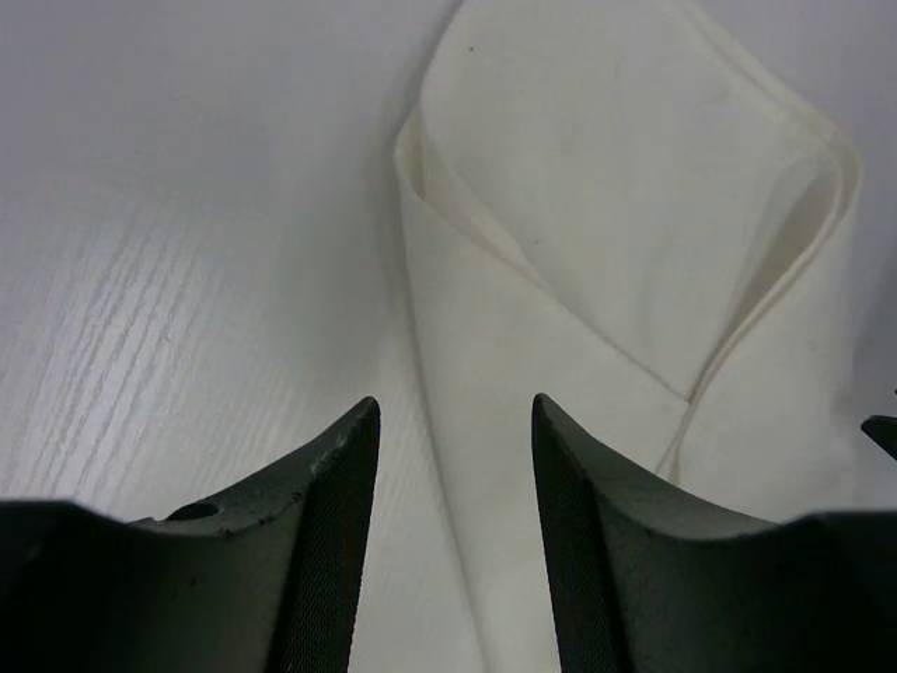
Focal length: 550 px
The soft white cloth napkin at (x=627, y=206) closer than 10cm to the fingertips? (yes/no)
No
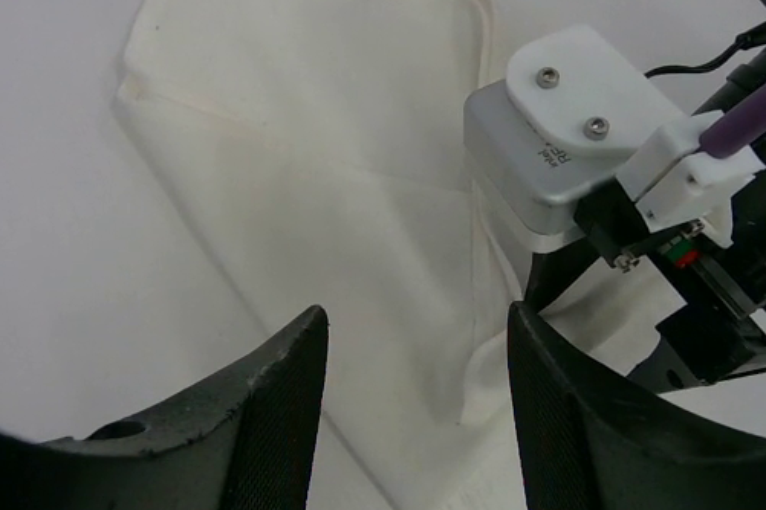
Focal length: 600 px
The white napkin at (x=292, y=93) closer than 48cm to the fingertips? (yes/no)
Yes
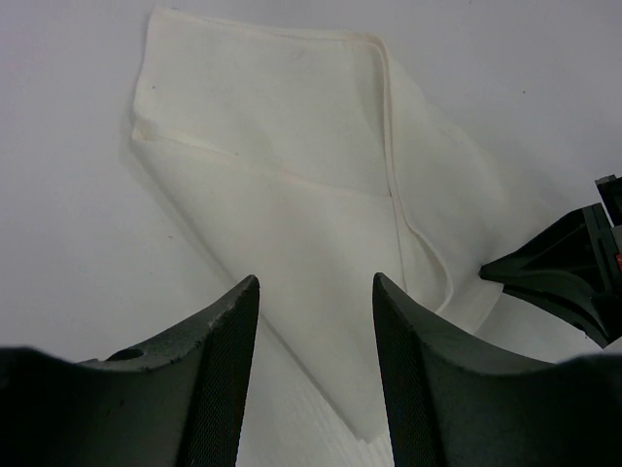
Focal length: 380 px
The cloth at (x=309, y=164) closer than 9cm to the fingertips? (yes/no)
No
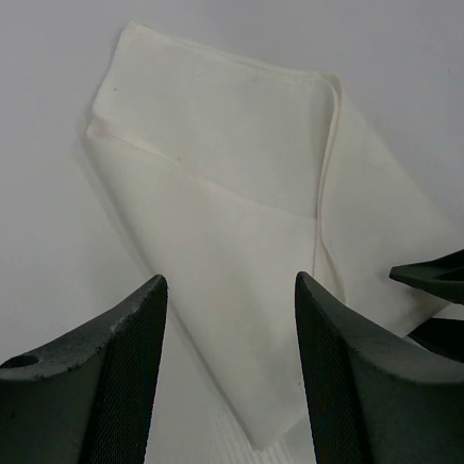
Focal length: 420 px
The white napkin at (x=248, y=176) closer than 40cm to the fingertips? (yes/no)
Yes
